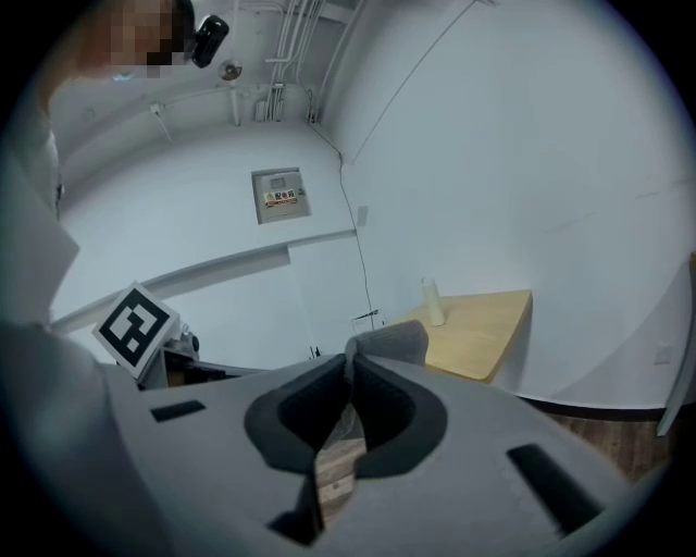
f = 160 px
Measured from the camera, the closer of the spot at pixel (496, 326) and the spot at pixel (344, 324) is the spot at pixel (496, 326).
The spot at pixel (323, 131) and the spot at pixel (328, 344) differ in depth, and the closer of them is the spot at pixel (328, 344).
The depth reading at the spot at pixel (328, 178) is 5.0 ft.
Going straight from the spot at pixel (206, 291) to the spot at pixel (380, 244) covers 5.1 ft.
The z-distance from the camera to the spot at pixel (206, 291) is 3.6 ft.
